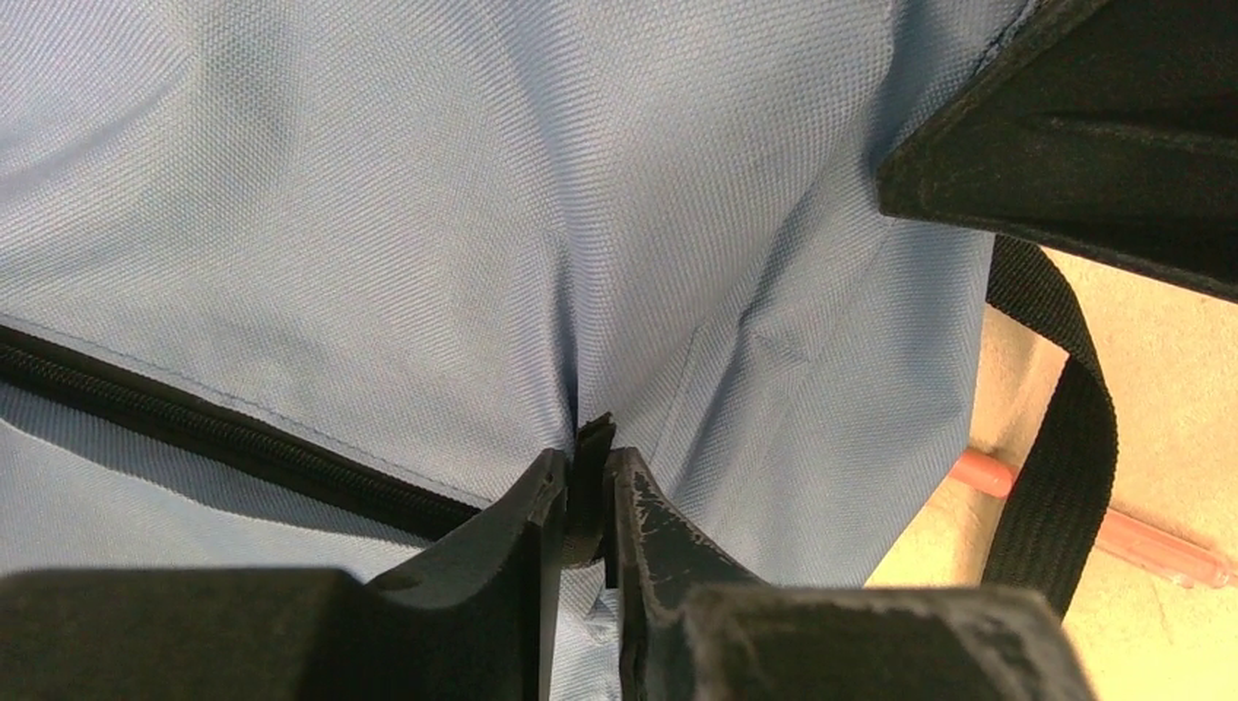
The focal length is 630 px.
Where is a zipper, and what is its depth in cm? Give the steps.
Pixel: (161, 412)
Opposite edges: (222, 463), (241, 414)
Size in the image = √((241 − 222)² + (463 − 414)²) = 53 px
Actual size ≈ 1.4 cm
Depth = focal length × actual size / size in the image = 630 × 1.4 / 53 = 16.6 cm
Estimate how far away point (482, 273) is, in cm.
14.7
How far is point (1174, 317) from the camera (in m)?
0.189
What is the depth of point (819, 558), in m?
0.183
